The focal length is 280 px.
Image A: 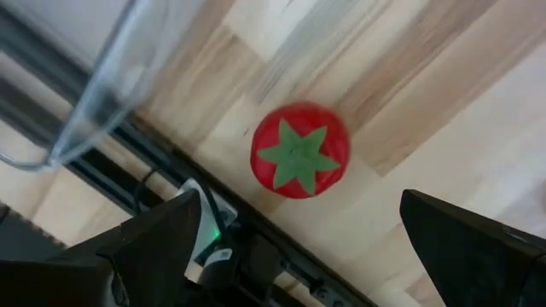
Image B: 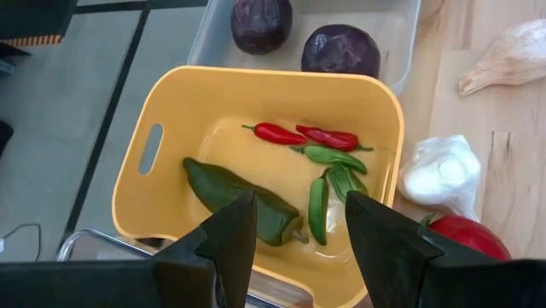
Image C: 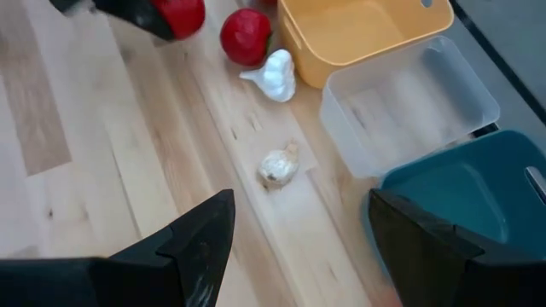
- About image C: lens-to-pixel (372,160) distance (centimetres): 35.7
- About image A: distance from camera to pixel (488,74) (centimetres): 19.4
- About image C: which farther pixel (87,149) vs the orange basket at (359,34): orange basket at (359,34)
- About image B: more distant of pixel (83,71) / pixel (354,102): pixel (83,71)
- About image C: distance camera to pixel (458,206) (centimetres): 34.7
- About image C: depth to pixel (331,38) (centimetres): 40.6
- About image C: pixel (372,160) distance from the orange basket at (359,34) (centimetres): 19.7
